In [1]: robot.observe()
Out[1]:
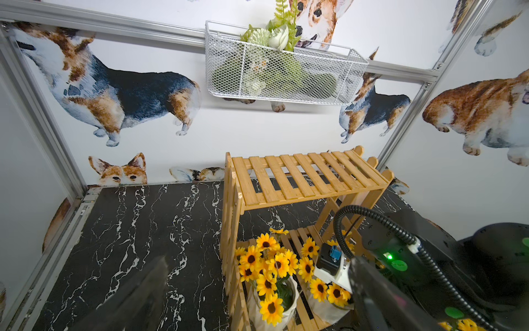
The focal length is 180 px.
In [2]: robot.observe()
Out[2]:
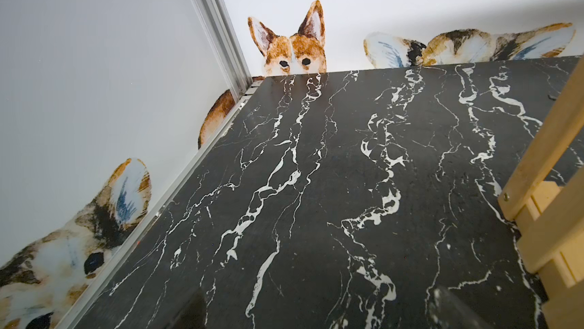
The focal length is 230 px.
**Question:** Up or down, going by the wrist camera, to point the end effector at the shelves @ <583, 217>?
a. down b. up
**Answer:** b

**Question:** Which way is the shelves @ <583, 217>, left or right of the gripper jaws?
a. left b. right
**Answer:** b

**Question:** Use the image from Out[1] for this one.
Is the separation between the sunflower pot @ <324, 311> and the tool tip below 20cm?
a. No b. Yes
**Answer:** a

